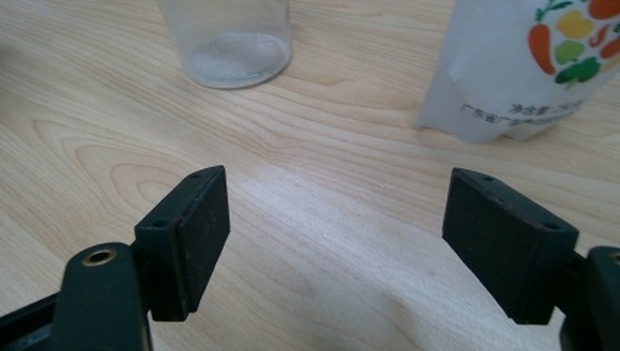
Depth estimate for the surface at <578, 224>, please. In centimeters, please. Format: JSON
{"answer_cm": 14}
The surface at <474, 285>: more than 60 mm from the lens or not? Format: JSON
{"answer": true}
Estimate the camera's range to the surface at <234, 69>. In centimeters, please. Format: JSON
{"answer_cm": 20}
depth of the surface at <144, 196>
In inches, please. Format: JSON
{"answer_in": 6}
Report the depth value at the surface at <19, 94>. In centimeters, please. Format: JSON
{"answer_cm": 21}
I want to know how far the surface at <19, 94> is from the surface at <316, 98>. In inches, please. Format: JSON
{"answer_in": 8}
